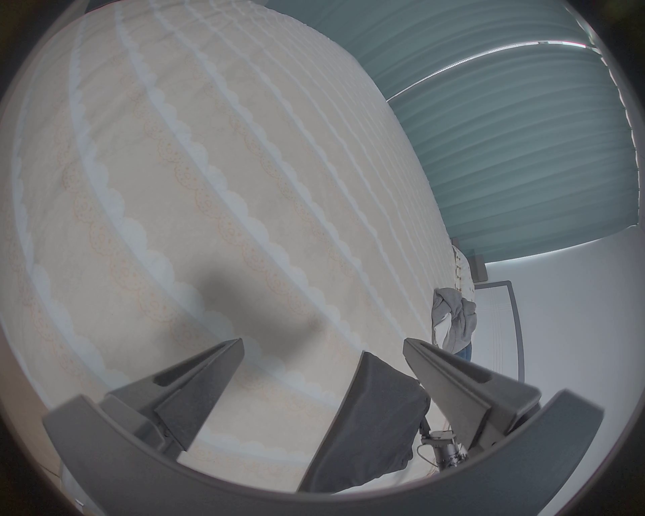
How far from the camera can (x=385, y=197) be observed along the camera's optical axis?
1.130 feet

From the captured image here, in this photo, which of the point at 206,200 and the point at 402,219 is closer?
the point at 206,200

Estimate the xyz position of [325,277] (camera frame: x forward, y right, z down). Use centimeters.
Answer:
(18.7, 0.3, 2.1)

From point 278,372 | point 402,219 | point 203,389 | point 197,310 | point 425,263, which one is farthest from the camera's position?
point 425,263

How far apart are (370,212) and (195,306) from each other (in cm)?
27.0

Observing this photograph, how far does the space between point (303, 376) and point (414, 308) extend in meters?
0.316

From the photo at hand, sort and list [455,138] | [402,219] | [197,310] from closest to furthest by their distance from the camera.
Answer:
[197,310] → [402,219] → [455,138]

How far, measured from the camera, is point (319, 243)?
191 millimetres

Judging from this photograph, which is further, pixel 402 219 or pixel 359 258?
pixel 402 219

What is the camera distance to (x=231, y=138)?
0.135 meters

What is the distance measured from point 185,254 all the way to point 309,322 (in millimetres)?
122

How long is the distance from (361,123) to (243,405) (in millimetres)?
542

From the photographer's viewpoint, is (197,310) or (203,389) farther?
(197,310)

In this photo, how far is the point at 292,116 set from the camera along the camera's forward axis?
0.197m

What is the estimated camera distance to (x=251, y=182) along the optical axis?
0.145 meters

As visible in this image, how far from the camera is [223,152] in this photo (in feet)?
0.422

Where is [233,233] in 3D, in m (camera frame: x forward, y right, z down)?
(0.129, -0.070, -0.020)

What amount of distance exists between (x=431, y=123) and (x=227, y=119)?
1466mm

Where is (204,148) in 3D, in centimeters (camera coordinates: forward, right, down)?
(11.6, -10.1, -9.4)

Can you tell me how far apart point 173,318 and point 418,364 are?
147mm

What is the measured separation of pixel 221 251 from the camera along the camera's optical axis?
0.120 m

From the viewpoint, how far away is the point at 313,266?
17.8cm

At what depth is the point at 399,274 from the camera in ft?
1.074
